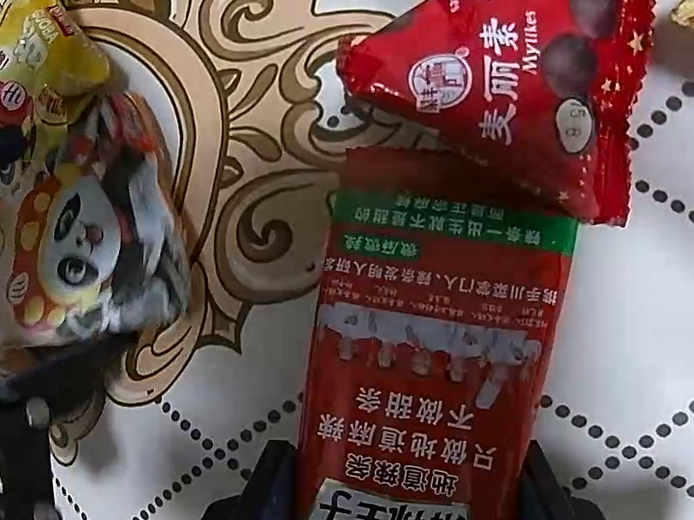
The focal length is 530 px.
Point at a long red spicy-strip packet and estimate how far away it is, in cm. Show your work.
Position in the image: (445, 268)
Endpoints: (306, 404), (526, 446)
Span in pixels = sqrt((526 - 306)^2 + (446 - 404)^2) = 224 px
Real span: about 4.9 cm
Depth = focal length * real span / span in pixels = 530 * 4.9 / 224 = 11.6 cm
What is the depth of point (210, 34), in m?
0.14
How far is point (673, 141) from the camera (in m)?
0.10
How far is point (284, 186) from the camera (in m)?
0.14
